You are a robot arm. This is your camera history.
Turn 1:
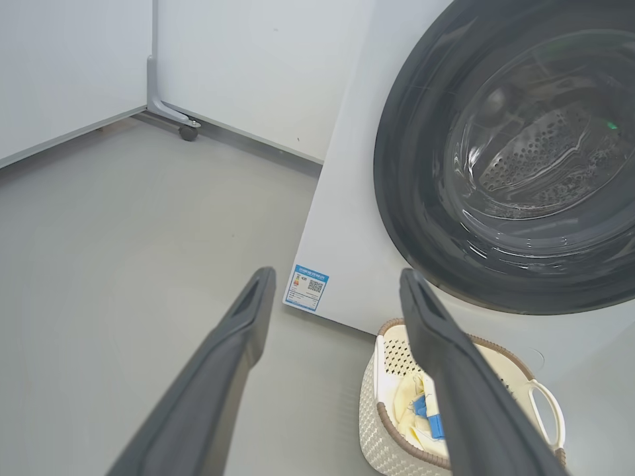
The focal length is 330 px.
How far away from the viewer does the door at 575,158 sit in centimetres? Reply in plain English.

That's 43.1 centimeters.

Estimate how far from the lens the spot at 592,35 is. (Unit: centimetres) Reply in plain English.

Estimated at 32.6 centimeters.

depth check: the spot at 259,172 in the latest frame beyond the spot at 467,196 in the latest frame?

yes

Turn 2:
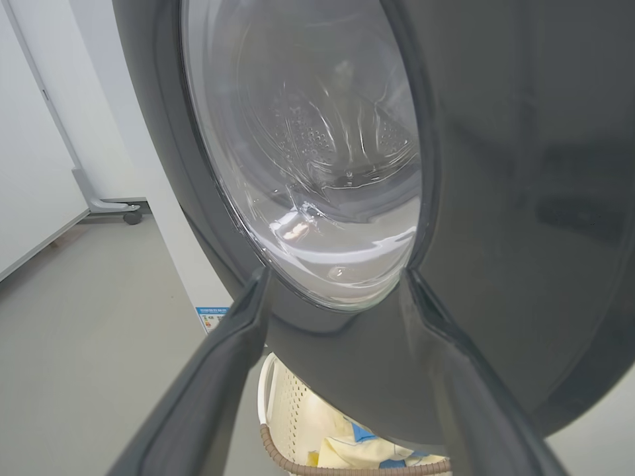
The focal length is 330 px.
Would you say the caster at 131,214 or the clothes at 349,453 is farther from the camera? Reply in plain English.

I'd go with the caster.

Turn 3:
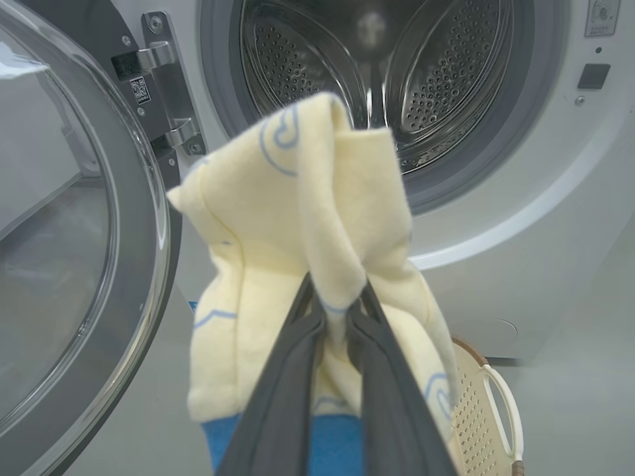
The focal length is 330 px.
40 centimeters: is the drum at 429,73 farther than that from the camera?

yes

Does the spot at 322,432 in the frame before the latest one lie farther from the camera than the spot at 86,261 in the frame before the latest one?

no

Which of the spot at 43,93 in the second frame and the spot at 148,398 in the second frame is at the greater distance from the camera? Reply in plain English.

Farther: the spot at 43,93 in the second frame

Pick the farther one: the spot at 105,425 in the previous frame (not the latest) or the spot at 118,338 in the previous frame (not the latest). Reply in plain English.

The spot at 118,338 in the previous frame (not the latest) is further away.

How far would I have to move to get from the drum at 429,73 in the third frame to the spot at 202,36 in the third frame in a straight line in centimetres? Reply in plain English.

44.2 centimeters or so.

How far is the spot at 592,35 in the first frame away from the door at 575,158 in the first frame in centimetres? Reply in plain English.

Approximately 16.5 centimeters.

